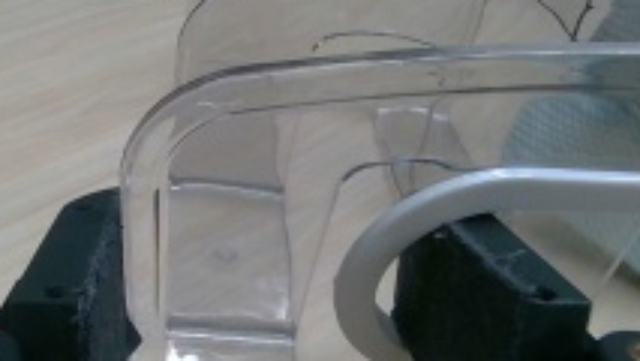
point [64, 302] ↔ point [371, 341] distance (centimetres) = 5.0
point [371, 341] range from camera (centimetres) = 10.1
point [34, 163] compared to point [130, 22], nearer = point [34, 163]
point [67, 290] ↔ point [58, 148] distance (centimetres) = 24.3
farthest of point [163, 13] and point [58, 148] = point [163, 13]
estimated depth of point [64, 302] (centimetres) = 6.7
